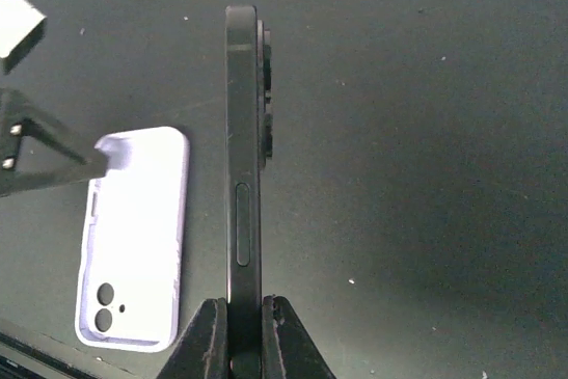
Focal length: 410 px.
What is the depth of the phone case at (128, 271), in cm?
29.0
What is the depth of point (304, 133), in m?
0.262
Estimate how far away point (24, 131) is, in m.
0.279
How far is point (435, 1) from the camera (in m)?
0.250
